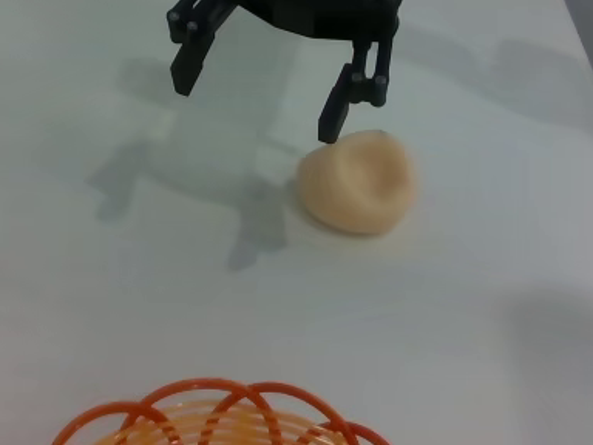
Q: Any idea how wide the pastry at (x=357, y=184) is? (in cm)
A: 6.6
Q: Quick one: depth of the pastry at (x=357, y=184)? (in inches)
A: 19.1
